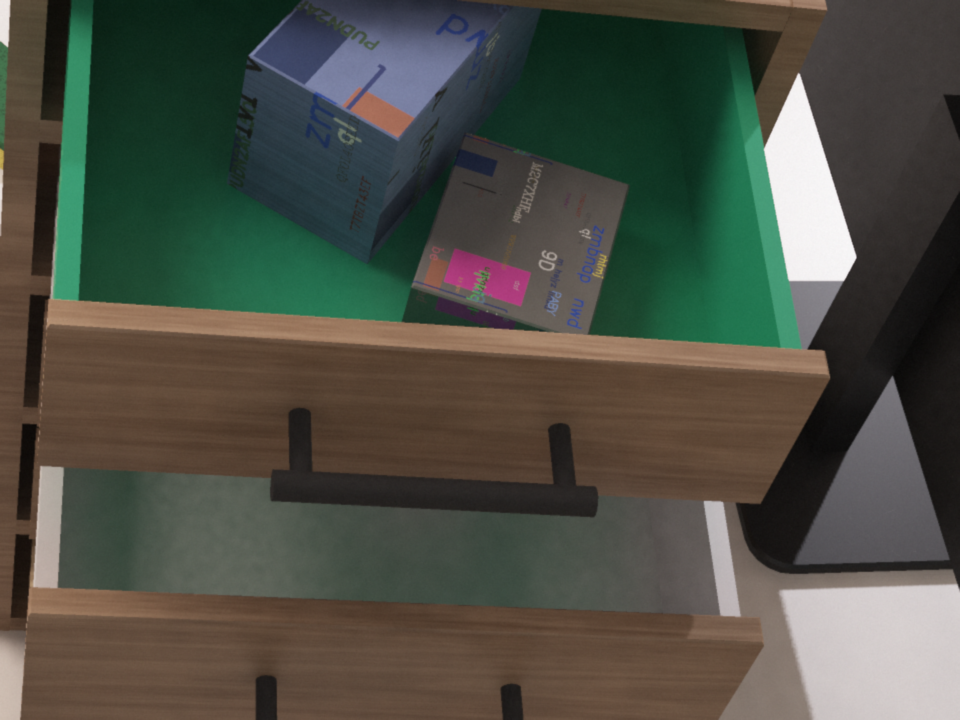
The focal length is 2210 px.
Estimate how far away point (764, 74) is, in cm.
88.9
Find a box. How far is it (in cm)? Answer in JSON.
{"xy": [517, 243], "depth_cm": 85.5}
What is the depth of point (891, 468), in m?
1.389
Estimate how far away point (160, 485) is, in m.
0.909
